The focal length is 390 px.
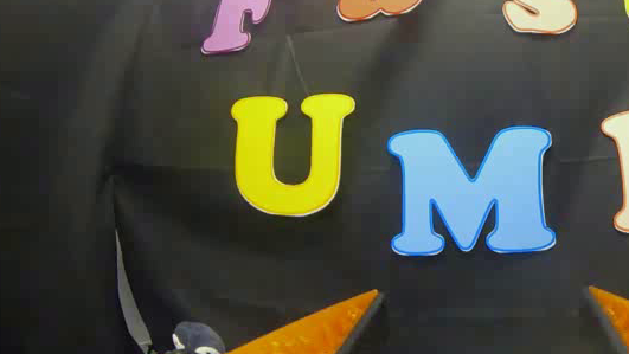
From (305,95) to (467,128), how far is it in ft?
1.347

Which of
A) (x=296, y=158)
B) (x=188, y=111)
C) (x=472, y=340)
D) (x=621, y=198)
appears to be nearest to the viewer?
(x=621, y=198)

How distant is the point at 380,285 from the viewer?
2.774 ft

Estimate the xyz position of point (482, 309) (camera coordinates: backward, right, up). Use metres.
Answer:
(-0.751, 0.337, -0.343)

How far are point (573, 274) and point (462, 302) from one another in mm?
256

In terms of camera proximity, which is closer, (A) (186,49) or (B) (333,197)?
(B) (333,197)

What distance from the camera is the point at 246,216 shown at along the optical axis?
3.256 feet

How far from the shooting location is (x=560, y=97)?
70.0cm

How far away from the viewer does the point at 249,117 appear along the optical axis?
3.313 feet

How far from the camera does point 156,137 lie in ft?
3.755

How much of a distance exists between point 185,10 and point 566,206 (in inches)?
52.03

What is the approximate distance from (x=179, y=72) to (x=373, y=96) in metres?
0.649

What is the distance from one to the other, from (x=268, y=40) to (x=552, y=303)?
103.5 cm

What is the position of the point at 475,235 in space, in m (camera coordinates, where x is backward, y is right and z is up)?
(-0.766, 0.332, -0.147)

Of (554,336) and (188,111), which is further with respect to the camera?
(188,111)

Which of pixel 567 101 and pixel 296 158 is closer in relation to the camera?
pixel 567 101

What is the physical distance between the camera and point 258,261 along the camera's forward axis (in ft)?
3.192

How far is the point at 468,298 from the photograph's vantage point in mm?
766

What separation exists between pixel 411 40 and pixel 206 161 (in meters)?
0.647

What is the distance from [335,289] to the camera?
0.887 metres

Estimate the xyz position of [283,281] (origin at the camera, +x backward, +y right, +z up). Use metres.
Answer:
(-0.941, -0.094, -0.287)

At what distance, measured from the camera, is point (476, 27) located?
793 mm

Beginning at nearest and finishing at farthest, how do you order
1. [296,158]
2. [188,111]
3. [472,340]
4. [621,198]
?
[621,198] → [472,340] → [296,158] → [188,111]
